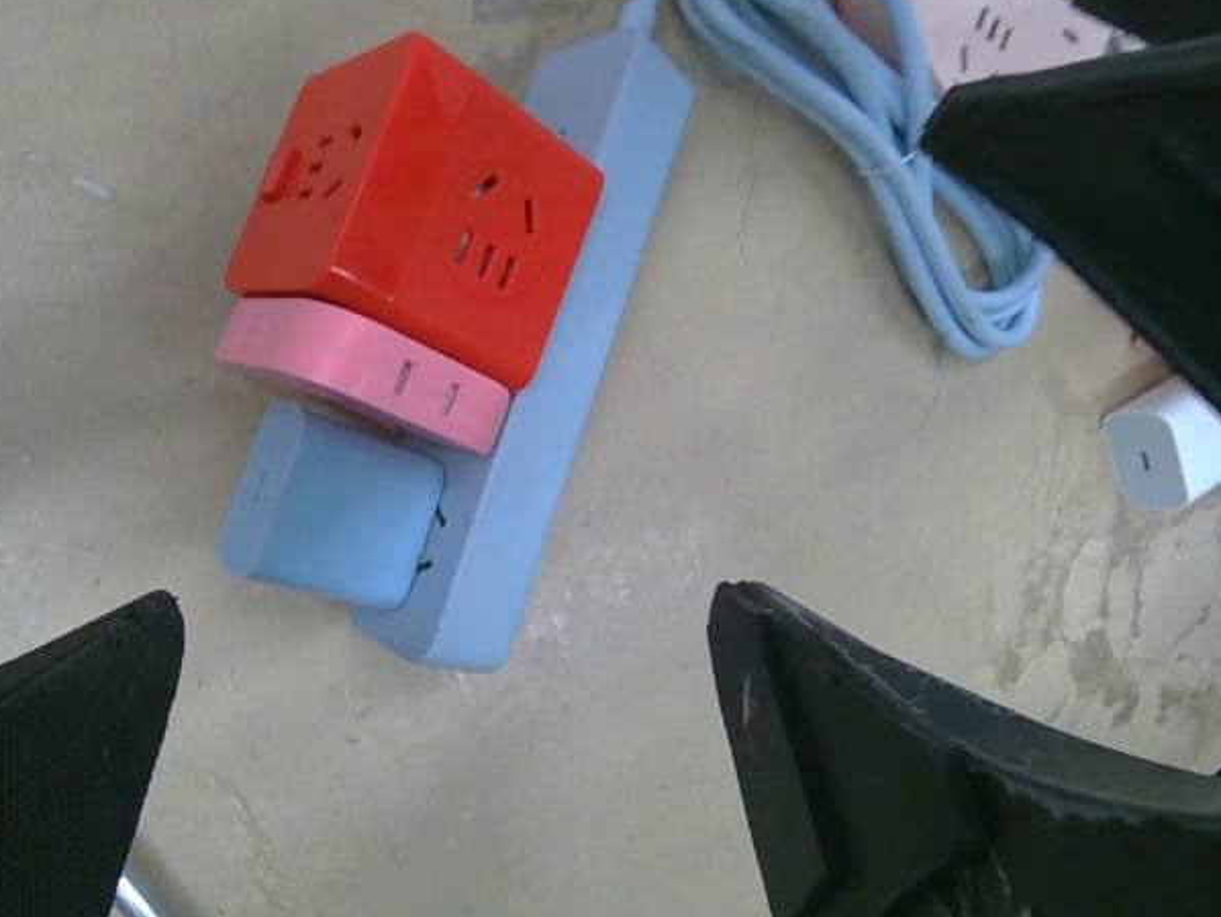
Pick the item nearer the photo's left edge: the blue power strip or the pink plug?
the pink plug
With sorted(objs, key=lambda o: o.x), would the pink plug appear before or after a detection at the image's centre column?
before
